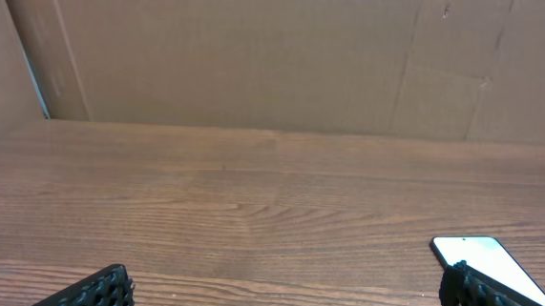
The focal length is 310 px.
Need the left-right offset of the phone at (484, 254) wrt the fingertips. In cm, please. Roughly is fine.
22 cm right
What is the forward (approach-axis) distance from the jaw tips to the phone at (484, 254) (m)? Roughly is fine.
0.18 m
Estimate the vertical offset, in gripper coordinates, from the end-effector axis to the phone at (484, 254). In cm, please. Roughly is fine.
15 cm down
